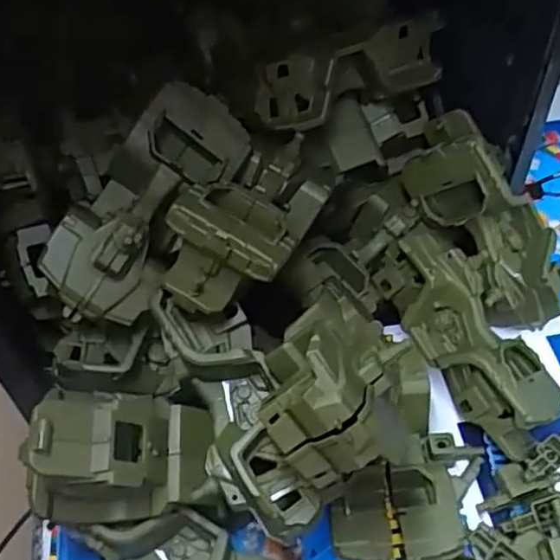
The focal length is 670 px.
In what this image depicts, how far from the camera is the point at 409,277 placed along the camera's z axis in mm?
518

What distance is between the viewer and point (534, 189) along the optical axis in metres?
0.68

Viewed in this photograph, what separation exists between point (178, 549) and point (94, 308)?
0.541 feet

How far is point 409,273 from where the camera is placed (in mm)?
518

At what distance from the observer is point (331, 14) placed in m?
0.52

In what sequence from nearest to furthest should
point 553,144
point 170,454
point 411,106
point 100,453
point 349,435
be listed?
point 349,435
point 100,453
point 170,454
point 411,106
point 553,144

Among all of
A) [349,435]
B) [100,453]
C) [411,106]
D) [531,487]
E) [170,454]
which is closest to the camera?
[349,435]

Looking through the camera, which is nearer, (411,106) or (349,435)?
(349,435)

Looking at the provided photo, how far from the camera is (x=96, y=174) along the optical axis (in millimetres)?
488

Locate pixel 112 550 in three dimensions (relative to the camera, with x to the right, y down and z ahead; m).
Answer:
(-0.104, 0.168, 0.410)

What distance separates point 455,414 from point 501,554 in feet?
0.36

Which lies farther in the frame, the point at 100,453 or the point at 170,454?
the point at 170,454

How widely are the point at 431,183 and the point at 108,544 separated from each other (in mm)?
345

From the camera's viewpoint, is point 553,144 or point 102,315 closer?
point 102,315

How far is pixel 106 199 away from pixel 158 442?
184 millimetres

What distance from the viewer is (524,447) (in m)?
0.48

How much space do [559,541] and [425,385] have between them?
132 millimetres

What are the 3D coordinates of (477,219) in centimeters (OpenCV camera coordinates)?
(15.3, -4.7, 51.7)

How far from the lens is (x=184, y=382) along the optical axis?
16.58 inches

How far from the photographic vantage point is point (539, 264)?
518mm

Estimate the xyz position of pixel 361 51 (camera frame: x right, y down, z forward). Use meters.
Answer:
(0.060, -0.168, 0.495)

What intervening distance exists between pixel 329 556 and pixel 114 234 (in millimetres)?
265

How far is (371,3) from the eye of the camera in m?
0.51
